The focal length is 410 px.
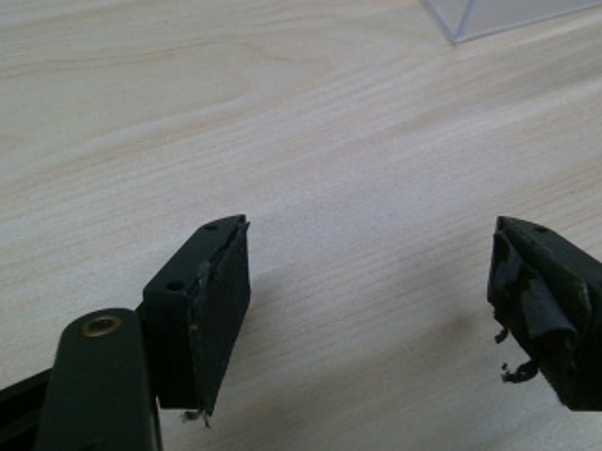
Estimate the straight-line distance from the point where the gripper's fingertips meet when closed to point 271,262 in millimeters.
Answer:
35

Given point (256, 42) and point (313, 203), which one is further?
point (256, 42)

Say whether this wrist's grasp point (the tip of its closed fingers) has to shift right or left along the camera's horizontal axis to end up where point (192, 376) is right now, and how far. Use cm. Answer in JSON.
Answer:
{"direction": "left", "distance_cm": 3.8}

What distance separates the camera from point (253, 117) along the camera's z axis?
15.4 cm

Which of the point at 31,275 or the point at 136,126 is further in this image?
the point at 136,126

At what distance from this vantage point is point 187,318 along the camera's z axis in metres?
0.069

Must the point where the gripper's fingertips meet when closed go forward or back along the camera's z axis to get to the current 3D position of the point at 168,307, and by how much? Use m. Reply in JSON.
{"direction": "back", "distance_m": 0.043}

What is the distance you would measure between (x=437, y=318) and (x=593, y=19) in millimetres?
157

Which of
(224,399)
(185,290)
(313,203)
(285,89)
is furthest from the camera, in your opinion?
(285,89)

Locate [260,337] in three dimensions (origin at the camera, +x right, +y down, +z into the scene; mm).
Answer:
(-12, 33, 123)

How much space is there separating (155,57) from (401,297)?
13.3 centimetres

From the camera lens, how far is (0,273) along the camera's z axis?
0.439 feet

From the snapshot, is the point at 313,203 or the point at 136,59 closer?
the point at 313,203

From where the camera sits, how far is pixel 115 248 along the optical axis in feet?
0.443

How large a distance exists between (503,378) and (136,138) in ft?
0.477

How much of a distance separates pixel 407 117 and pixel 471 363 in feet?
0.295

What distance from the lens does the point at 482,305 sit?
0.122 m

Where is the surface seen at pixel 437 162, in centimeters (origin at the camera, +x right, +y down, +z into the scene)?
(4.9, -2.3, 14.3)

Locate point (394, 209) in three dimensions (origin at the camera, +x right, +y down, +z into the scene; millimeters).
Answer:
(32, -5, 136)

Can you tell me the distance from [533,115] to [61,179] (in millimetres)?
173

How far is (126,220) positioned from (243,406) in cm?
7.0

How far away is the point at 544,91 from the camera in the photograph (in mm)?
154

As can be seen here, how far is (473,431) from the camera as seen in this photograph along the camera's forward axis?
0.358 feet

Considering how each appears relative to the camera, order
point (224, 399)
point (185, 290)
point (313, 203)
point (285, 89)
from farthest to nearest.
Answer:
point (285, 89)
point (313, 203)
point (224, 399)
point (185, 290)

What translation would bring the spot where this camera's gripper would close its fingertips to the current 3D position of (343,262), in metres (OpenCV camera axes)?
(-0.006, 0.004, 0.018)

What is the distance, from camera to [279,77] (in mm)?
161

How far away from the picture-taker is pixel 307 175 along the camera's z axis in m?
0.144
